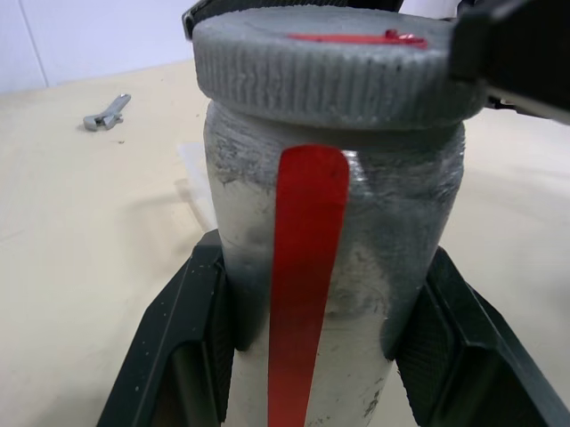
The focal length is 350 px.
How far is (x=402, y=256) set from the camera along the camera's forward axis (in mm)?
58

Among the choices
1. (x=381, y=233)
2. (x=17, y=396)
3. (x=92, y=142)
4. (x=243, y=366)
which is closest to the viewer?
(x=381, y=233)

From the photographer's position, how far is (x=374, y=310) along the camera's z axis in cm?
6.3

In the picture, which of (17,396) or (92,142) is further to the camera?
(92,142)

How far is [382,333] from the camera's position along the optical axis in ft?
0.222

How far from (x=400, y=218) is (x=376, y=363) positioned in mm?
35

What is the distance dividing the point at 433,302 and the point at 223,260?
0.135 feet

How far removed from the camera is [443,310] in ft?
0.204

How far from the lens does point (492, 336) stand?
58 mm

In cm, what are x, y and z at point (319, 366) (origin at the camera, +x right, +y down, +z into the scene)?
(0.7, 3.0, 6.9)

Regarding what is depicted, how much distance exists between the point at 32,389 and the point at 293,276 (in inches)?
5.72

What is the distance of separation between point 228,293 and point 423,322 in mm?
39

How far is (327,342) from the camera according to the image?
66 millimetres

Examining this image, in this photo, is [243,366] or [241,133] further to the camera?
[243,366]

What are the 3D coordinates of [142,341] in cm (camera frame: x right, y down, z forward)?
(-2.4, 2.1, 5.9)

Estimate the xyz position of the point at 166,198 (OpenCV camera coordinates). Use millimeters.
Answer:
(-89, -12, 265)

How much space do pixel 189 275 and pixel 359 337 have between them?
35mm

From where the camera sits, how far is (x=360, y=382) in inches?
2.96

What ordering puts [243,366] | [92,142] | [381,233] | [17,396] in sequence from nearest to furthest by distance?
[381,233], [243,366], [17,396], [92,142]

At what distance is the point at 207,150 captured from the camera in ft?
0.202

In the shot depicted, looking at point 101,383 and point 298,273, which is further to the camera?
point 101,383

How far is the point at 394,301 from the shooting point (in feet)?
0.208

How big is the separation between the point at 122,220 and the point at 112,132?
7.21 inches
